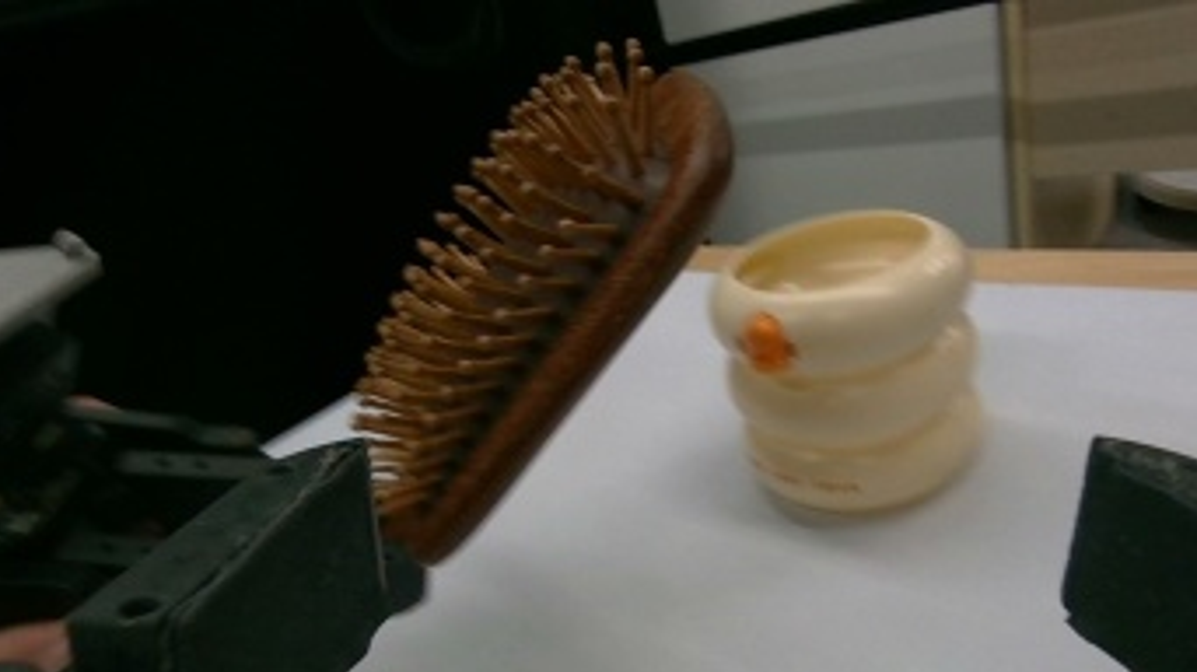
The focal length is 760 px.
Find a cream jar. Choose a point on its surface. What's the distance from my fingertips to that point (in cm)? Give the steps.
Where the fingertips would meet: at (716, 464), depth ≈ 11.2 cm
Cream jar: at (845, 330), depth ≈ 26.4 cm
Forward = object depth - fingertip depth = 26.4 - 11.2 = 15.2 cm
Right of the fingertips ≈ 5.7 cm
Down from the fingertips ≈ -3.7 cm
Total distance = √(forward² + right² + down²) = √(15.2² + 5.7² + (-3.7)²) = 16.6 cm
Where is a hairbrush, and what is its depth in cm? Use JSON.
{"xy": [589, 201], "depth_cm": 16.1}
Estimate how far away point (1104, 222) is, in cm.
178.1
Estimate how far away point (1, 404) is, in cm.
19.0
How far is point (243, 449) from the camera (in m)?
0.235
